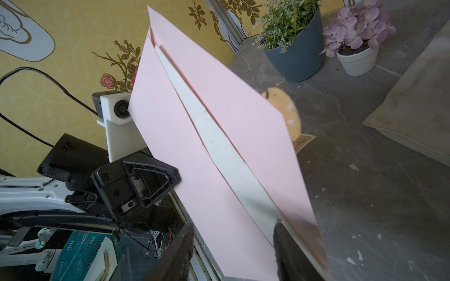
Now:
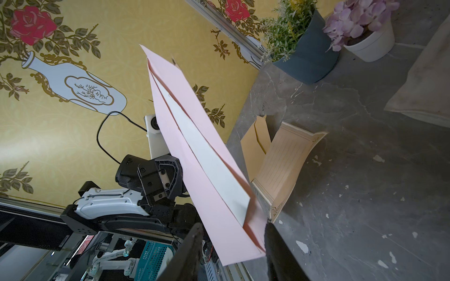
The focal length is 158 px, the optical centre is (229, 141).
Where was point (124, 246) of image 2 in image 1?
[38, 236]
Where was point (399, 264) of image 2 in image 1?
[365, 261]
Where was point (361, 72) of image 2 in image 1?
[343, 83]
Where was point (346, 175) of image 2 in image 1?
[323, 178]
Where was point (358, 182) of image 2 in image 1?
[333, 186]
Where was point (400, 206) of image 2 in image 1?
[369, 211]
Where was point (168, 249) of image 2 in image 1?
[106, 238]
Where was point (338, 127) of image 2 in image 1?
[318, 132]
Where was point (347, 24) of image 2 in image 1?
[350, 33]
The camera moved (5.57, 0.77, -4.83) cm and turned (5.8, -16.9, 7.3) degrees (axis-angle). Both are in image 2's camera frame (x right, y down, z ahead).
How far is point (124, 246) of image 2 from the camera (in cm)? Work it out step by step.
Same point in image 1: (38, 236)
Lens distortion: small, but non-square pixels can throw off triangulation
Depth by eye ≈ 113.7 cm
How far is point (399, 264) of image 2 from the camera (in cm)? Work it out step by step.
Same point in image 1: (365, 261)
Lens distortion: small, but non-square pixels can throw off triangulation
Depth by eye ≈ 18.0 cm
